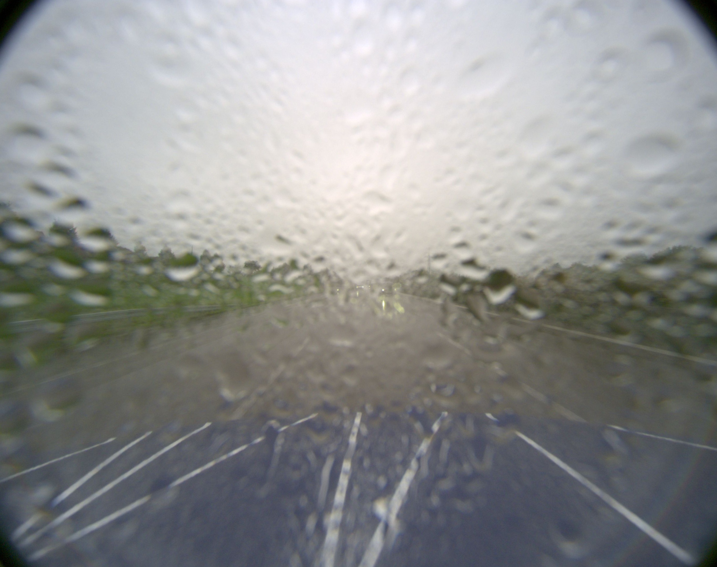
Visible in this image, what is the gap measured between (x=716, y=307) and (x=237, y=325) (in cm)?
1404

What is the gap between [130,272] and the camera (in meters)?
36.2

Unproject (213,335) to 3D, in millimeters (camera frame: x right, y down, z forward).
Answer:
(-5041, 1694, 8673)

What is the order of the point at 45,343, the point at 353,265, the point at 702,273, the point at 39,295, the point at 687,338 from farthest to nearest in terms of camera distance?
1. the point at 39,295
2. the point at 45,343
3. the point at 702,273
4. the point at 687,338
5. the point at 353,265

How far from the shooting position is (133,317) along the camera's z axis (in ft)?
32.9

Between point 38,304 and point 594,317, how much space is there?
26.4 meters

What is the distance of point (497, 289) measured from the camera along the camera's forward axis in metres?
13.6

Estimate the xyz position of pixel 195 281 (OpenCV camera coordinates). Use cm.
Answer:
(-3129, -95, 4802)

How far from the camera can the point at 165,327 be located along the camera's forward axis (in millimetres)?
10918

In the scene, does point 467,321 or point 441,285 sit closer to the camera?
point 467,321

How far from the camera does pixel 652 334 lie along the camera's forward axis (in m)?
5.94

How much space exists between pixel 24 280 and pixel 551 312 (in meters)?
39.1

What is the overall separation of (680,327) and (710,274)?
1.43 m

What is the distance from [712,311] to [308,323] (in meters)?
11.4

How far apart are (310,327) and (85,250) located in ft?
232

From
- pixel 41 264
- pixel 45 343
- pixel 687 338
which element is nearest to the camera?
pixel 687 338

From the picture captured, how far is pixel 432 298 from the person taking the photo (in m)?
23.6

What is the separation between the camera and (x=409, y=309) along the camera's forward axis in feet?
49.7

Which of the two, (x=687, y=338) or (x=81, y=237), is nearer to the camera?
(x=687, y=338)

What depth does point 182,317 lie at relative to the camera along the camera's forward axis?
12894 mm

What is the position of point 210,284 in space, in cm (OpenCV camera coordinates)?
(-2970, -31, 5021)

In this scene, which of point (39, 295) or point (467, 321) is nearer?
point (467, 321)

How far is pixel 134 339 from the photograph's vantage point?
831 centimetres
